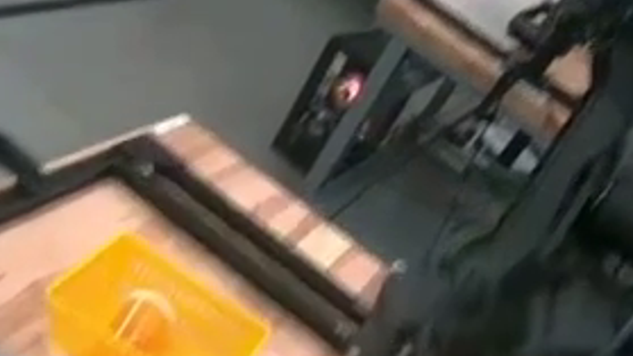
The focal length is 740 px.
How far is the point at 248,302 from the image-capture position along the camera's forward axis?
2.345 ft

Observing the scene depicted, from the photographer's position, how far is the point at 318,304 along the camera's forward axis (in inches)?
29.22

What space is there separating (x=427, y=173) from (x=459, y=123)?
257mm

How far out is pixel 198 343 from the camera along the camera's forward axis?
24.45 inches

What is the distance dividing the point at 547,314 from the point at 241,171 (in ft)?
1.754

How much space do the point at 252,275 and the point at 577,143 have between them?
0.330m

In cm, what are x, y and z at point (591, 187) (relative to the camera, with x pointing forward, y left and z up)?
(43.2, -16.0, -0.6)

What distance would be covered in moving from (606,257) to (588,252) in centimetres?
1.1

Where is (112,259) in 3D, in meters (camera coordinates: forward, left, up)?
(0.600, 0.169, -0.068)

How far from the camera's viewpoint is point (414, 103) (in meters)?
3.140

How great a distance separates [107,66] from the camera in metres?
2.844

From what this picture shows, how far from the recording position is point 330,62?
2.766 meters

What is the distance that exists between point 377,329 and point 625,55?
1.087 feet

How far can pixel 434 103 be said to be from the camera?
3.239 m

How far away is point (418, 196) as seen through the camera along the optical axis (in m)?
3.088

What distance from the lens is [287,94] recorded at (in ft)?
11.338

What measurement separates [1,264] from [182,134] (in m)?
0.337

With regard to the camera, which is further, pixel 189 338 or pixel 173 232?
pixel 173 232

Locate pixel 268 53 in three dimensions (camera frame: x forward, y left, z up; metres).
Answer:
(3.734, 0.239, 0.606)
